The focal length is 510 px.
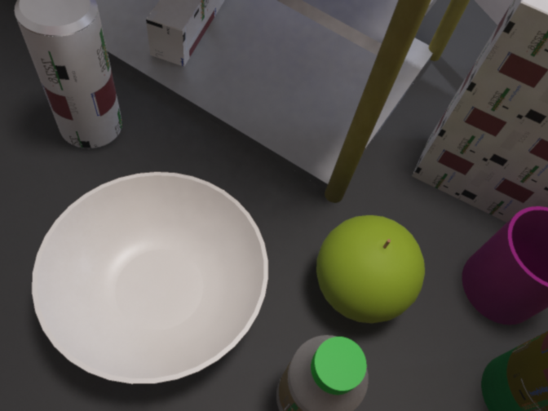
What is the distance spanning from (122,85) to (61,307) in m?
0.234

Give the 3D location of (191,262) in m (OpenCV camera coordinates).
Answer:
(-0.066, 0.045, 0.411)

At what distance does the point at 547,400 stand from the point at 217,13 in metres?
0.471

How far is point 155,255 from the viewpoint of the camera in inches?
16.14

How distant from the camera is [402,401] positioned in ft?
1.238

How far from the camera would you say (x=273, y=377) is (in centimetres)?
37.6

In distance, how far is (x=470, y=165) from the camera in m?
0.437

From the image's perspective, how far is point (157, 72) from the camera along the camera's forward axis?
1.641 feet

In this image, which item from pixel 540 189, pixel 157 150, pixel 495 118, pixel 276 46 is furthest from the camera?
pixel 276 46

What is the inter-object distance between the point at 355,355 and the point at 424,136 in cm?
29.3

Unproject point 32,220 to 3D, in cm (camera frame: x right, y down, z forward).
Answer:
(-19.3, 1.2, 41.8)

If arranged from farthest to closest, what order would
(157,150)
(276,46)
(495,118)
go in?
(276,46) → (157,150) → (495,118)

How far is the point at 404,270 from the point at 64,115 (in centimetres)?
29.2

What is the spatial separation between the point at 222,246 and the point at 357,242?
112mm

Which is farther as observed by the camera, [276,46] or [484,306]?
[276,46]

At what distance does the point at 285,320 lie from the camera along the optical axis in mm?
399

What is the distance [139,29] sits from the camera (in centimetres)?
52.6

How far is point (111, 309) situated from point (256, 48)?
0.302 m

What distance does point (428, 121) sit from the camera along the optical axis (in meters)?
0.524

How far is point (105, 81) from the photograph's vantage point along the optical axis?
405 mm

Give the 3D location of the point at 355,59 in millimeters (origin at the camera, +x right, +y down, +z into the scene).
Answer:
(87, -158, 544)

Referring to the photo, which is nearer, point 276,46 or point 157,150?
point 157,150
